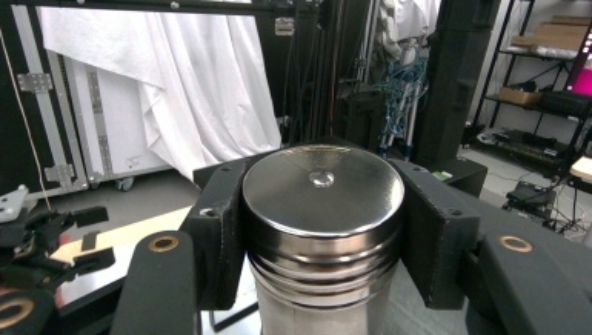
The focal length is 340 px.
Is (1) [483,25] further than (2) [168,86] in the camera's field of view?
Yes

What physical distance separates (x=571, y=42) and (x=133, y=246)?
294.6cm

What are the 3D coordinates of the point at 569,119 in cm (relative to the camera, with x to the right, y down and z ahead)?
(206.2, -36.5, 255.3)

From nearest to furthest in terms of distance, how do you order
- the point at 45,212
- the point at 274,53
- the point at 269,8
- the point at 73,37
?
the point at 45,212
the point at 269,8
the point at 73,37
the point at 274,53

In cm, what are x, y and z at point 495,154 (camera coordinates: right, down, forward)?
(166.0, -10.8, 280.6)

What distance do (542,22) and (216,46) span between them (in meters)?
2.485

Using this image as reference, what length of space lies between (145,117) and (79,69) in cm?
35.9

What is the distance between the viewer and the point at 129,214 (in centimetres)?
171.5

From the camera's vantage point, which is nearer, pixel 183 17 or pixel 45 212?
pixel 45 212

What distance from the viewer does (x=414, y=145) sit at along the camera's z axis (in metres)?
2.514

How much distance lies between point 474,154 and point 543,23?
42.47 inches

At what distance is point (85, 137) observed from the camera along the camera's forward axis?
1.653m

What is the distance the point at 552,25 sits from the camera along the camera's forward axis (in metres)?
2.419

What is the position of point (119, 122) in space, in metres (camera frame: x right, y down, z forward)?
(-0.919, -0.235, 1.705)

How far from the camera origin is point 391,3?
2.514 metres

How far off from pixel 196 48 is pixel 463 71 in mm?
1671

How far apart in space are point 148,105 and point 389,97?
150.1 centimetres

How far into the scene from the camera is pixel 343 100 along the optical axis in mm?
1931

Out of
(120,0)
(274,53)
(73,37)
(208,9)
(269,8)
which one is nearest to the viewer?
(120,0)

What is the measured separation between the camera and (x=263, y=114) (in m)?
2.046

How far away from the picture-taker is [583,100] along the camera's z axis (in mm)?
2324

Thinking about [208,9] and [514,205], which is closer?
[208,9]

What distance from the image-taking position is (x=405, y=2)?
8.305 ft
